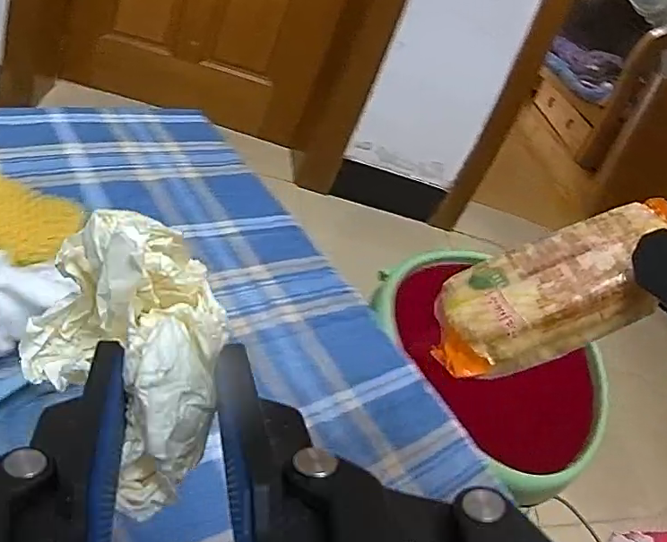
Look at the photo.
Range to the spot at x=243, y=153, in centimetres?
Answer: 158 centimetres
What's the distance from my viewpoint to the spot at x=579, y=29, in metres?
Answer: 4.03 metres
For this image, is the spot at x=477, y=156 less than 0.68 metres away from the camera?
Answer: No
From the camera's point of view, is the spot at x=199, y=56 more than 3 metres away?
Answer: No
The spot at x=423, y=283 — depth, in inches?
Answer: 20 inches
